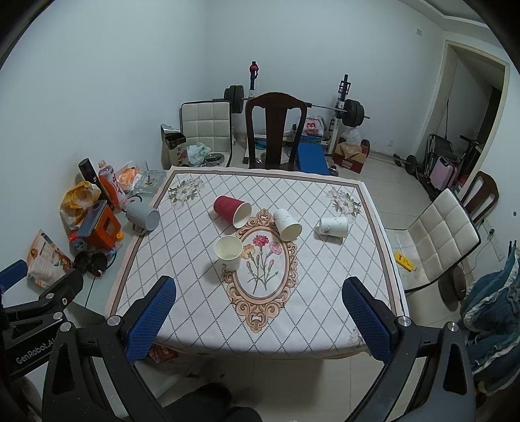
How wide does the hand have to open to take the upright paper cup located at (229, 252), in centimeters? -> 7.0 centimeters
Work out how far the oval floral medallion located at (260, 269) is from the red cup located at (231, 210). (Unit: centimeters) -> 20.0 centimeters
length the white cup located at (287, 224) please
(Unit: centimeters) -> 10.7 centimeters
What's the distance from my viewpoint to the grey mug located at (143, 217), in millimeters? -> 586 millimeters
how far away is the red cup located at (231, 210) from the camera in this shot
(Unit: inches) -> 24.2 inches
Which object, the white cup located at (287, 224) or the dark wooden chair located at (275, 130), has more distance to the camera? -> the dark wooden chair
